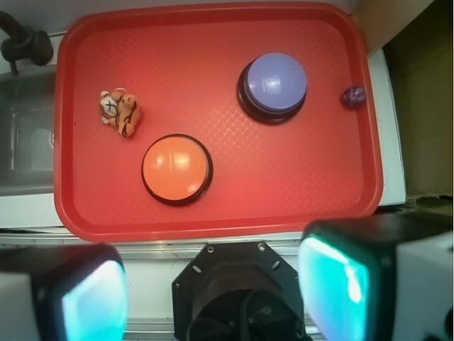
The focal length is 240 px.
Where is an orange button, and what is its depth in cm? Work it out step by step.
Position in the image: (177, 165)
Endpoints: (142, 169), (211, 169)
Span in the image = 211 - 142 = 69 px
True span ≈ 8.2 cm
Depth = focal length · true span / span in the image = 240 · 8.2 / 69 = 28.5 cm
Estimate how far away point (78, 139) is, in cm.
32.0
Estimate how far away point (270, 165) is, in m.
0.320
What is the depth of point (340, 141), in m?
0.325
